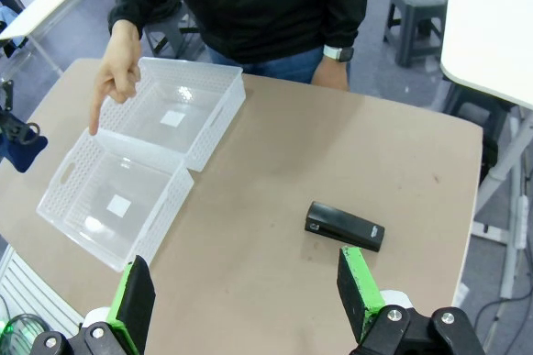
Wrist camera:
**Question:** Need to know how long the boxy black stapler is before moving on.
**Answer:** around 113 mm

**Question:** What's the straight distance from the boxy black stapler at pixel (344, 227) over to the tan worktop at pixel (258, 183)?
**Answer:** around 178 mm

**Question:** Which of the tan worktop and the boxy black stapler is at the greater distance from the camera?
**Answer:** the tan worktop

